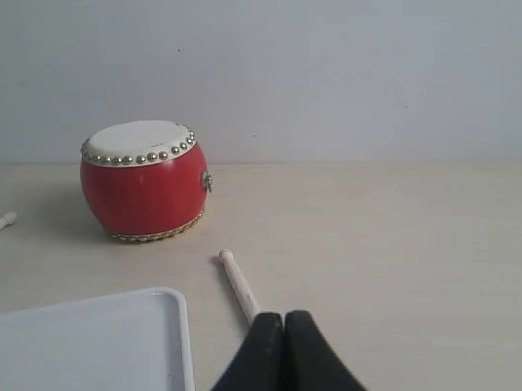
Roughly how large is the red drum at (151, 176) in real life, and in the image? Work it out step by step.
True size: about 13.4 cm
Endpoints: (87, 200), (203, 158)
Size in pixels = sqrt((203 - 87)^2 + (200 - 158)^2) = 123 px
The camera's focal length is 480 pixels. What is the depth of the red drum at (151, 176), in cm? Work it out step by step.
Distance from the camera = focal length * true size / size in pixels = 480 * 13.4 / 123 = 52.3 cm
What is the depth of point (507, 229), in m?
0.529
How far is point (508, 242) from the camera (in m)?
0.506
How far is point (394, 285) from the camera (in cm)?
45.2
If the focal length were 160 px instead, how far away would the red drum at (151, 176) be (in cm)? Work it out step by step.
Distance from the camera = focal length * true size / size in pixels = 160 * 13.4 / 123 = 17.4 cm
